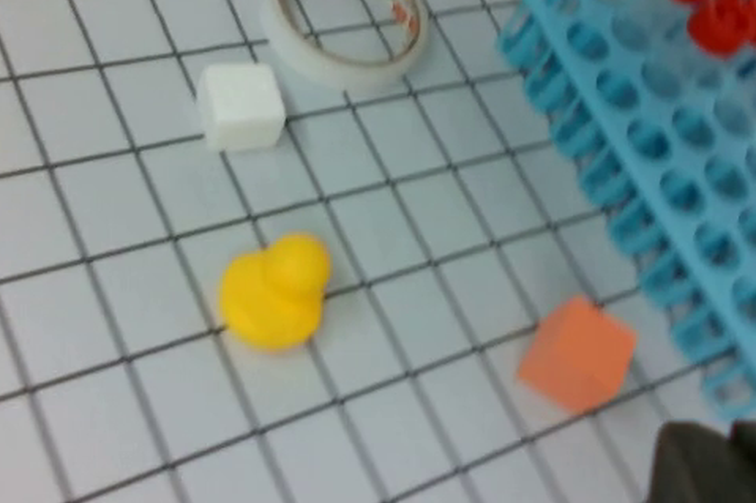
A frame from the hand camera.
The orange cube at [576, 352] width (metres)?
I'd say 0.046 metres.
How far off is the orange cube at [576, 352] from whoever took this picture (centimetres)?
Approximately 42.9 centimetres.
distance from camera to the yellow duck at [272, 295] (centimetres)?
Depth: 40.9 centimetres.
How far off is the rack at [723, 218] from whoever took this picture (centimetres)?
48.1 centimetres or so.
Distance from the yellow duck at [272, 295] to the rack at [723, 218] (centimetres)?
Close to 23.5 centimetres.
